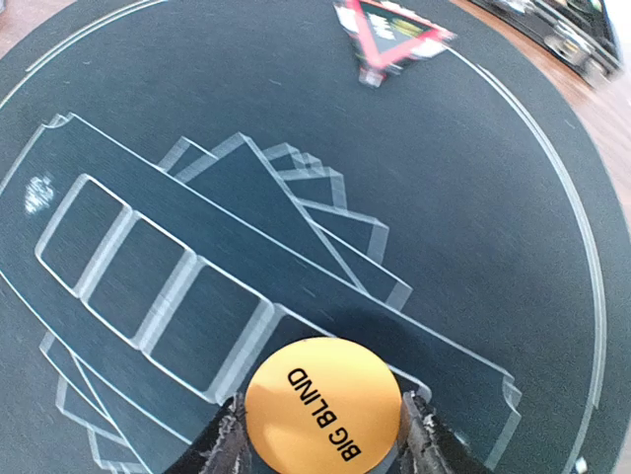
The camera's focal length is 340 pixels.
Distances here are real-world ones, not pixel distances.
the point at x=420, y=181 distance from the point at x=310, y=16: 11.2 cm
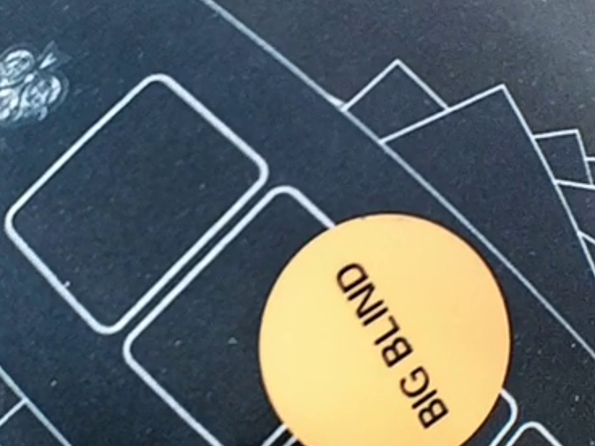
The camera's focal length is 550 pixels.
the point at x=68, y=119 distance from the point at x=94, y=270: 3.2 cm
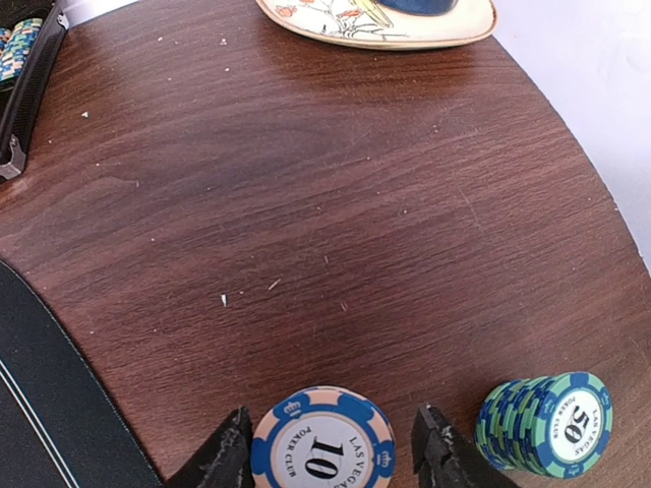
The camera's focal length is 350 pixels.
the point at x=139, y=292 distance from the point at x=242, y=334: 5.5 cm
